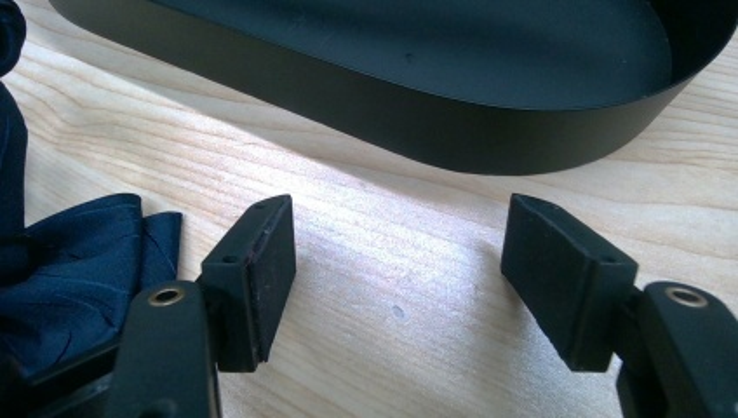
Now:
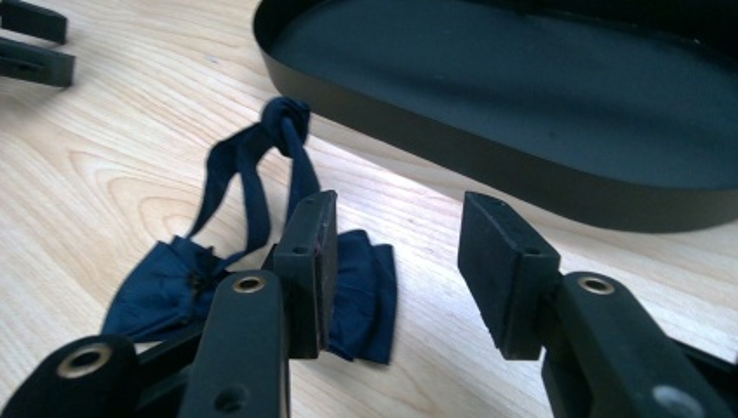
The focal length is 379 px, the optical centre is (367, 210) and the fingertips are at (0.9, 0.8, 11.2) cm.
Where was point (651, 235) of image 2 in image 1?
[518, 178]
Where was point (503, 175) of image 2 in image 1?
[351, 112]
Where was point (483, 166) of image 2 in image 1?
[318, 100]
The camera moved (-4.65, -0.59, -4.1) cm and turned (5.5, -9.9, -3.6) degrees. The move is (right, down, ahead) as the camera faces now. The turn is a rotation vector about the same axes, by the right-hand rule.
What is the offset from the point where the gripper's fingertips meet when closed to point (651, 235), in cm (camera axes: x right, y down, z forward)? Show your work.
Same point in image 1: (518, 178)
Lens distortion: small
Corrected for the turn = (518, 178) rotated by (-5.5, 9.9, 3.6) degrees = (601, 226)
Parallax in x = 601 - 651 = -50 px
Pixels from centre = 601 - 367 = 234 px
Depth = (focal length · move right - pixels from centre · move ahead) / parallax = (379 · (-4.65) - 234 · (-4.1)) / (-50) = (-1762.35 - (-959.4)) / (-50) = -802.95 / (-50) = 16.1 cm
Right of the camera = (x - centre x) · depth / focal length = (651 - 367) · 16.1 / 379 = 12.1 cm
Down from the camera = (y - centre y) · depth / focal length = (235 - 210) · 16.1 / 379 = 1.1 cm
Offset = (right, down, depth) - fingertips = (12.1, 1.1, 16.1) - (0.9, 0.8, 11.2) = (11.2, 0.3, 4.9) cm
Between the fingers? no
